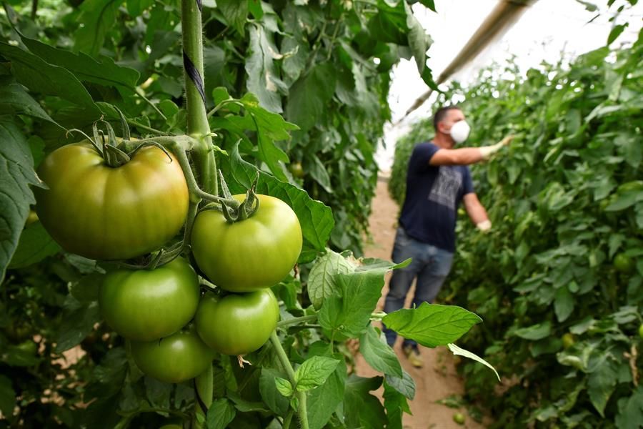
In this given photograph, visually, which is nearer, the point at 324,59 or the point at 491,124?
the point at 324,59

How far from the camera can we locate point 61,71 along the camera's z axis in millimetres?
395

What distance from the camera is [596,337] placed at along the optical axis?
1853 mm

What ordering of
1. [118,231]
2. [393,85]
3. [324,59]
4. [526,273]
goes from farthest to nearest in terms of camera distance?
1. [393,85]
2. [526,273]
3. [324,59]
4. [118,231]

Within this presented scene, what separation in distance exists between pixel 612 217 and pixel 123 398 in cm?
216

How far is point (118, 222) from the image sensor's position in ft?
1.18

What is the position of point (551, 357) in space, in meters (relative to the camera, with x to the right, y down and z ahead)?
(1.26, 0.78, 2.24)

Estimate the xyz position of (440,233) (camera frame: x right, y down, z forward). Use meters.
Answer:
(0.90, 0.14, 3.08)

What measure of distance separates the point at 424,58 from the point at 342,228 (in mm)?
1281

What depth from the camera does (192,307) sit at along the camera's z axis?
1.43 feet

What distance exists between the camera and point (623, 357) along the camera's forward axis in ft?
5.57

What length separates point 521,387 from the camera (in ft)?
8.20

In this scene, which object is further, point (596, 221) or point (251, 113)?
point (596, 221)

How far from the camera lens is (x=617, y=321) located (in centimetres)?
168

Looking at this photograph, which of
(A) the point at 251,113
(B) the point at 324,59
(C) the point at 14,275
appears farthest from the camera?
(C) the point at 14,275

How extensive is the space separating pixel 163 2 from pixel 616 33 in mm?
1234

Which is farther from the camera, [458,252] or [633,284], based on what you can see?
[458,252]

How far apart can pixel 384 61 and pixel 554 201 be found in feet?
4.79

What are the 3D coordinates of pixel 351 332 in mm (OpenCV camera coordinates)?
(41, 161, 554)

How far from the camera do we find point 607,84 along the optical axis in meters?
2.00

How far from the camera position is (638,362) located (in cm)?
172

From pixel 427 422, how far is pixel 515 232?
139 cm

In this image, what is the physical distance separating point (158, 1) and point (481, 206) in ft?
9.54
